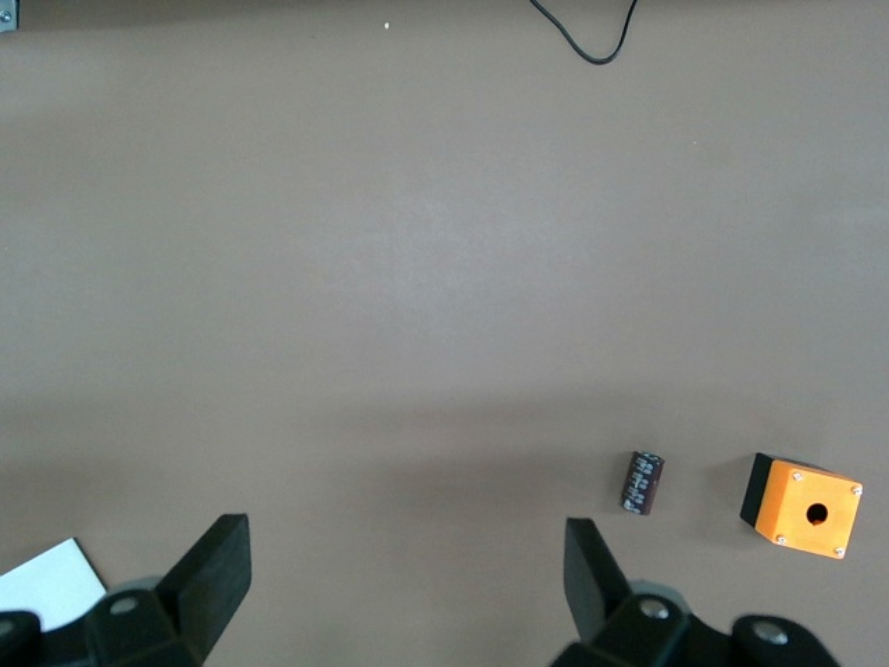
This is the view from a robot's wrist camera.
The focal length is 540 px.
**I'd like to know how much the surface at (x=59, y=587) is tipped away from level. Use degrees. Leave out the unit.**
90

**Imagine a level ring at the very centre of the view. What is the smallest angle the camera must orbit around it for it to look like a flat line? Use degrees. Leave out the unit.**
86

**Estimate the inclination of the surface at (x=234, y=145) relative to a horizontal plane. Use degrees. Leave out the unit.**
0

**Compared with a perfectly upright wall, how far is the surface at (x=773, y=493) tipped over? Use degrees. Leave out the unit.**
2

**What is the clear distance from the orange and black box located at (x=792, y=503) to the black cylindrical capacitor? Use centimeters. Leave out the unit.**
10

